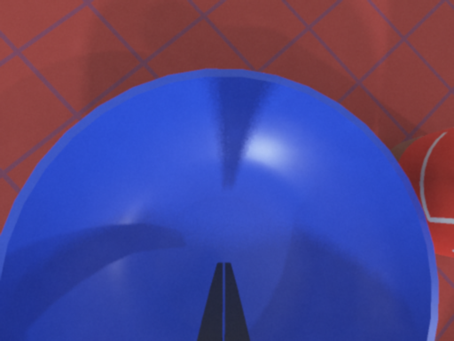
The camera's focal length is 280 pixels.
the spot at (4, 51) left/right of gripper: left
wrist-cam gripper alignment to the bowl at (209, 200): 0.7 cm to the left, 1.8 cm up
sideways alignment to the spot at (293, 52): 3.9 cm to the right
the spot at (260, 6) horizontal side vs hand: right
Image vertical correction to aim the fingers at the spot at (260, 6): up
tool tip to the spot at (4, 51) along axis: 5.0 cm
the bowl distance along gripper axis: 2.7 cm
